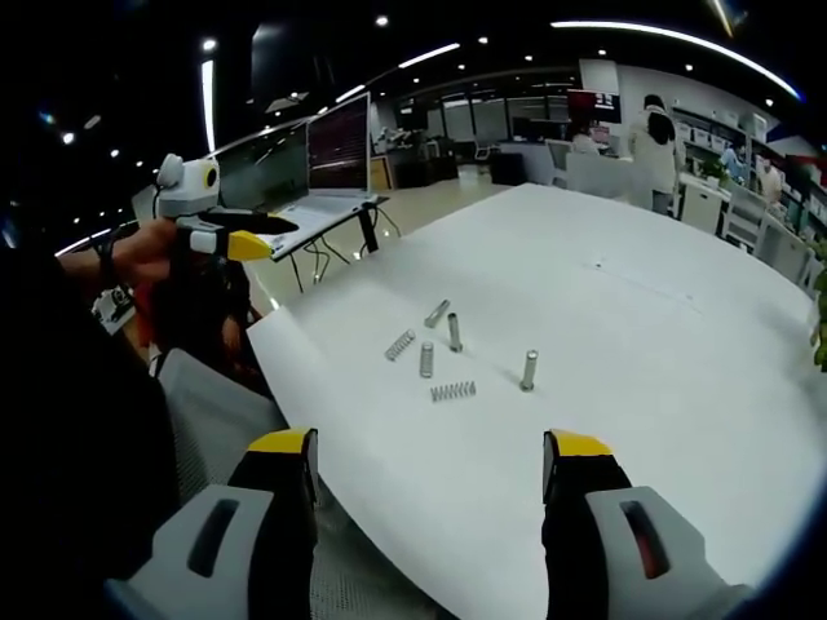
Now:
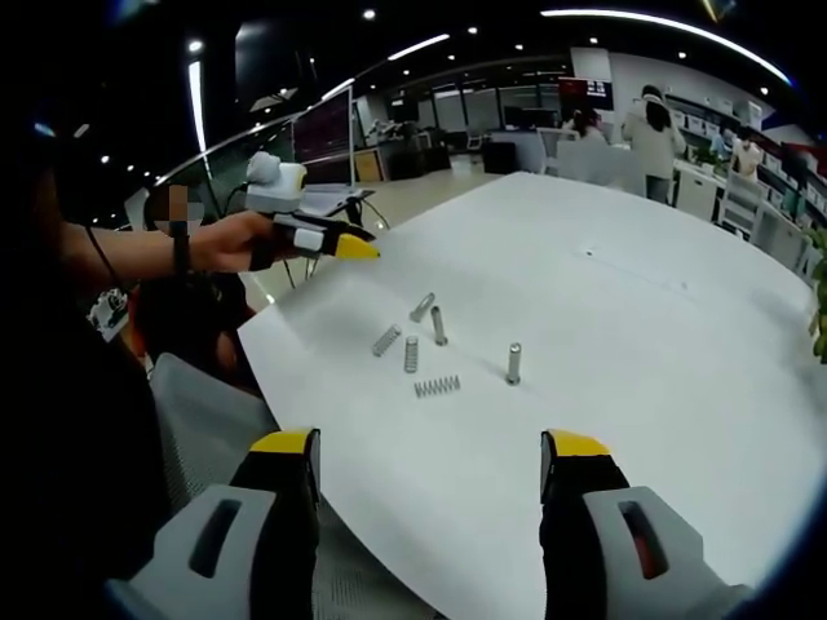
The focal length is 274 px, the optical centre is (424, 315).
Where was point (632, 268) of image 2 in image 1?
[639, 279]
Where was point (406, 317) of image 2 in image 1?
[420, 323]
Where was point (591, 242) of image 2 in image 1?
[600, 254]
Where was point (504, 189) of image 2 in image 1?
[514, 199]
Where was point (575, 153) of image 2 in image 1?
[583, 165]
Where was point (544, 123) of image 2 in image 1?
[552, 135]
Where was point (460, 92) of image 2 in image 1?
[469, 102]
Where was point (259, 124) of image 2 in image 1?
[268, 127]
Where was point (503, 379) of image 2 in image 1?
[517, 385]
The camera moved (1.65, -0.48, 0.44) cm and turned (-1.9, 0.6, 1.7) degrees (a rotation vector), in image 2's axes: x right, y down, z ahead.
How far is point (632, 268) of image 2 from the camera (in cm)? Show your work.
Same point in image 1: (639, 279)
Lens distortion: too large to triangulate
Depth by eye: about 40.7 cm
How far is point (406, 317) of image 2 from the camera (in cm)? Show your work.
Same point in image 1: (420, 323)
Lens distortion: small
With the camera's turn undone = (420, 323) rotated by (1.9, -0.6, -1.7) degrees = (417, 314)
Disparity in x = 417 - 406 = 11 px
Pixels from centre = 417 - 424 = -7 px
Depth = (focal length * move right - pixels from centre * move ahead) / disparity = (274 * 1.65 - (-7) * 0.44) / 11 = (452.1 - (-3.08)) / 11 = 455.18 / 11 = 41.4 cm
